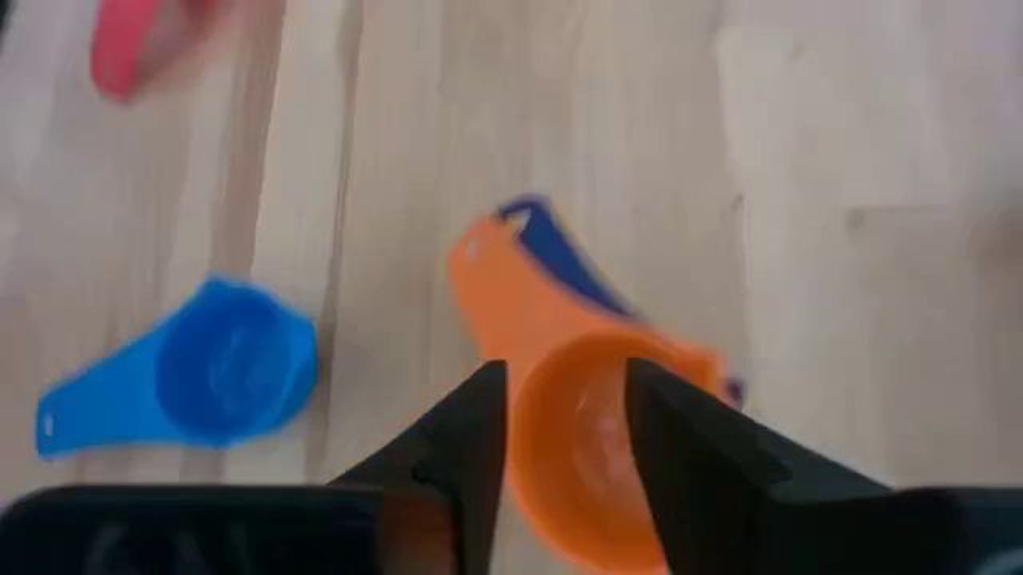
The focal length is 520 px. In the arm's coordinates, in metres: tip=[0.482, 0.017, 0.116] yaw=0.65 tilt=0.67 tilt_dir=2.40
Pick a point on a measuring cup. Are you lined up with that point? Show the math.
Measuring cup: at (566, 342)
Spot straight below the gripper: (576, 410)
Offset right in the picture: about -0.001 m
Offset up in the picture: about 0.020 m
Picture right, in the arm's axes = (cos(yaw), sin(yaw)) = (cos(0.65), sin(0.65)) = (0.796, 0.605)
Picture up, in the arm's axes = (-sin(yaw), cos(yaw)) = (-0.605, 0.796)
Move = offset right * picture right + offset up * picture up = -0.001 * (0.796, 0.605) + 0.020 * (-0.605, 0.796) = (-0.013, 0.015) m
Goal = tip + move = (0.482, 0.017) + (-0.013, 0.015) = (0.469, 0.032) m
Length of the move = sqrt((-0.013)^2 + 0.015^2) = 0.01985 m
Lined up (within 0.02 m)? 0.01985 < 0.02, so yes
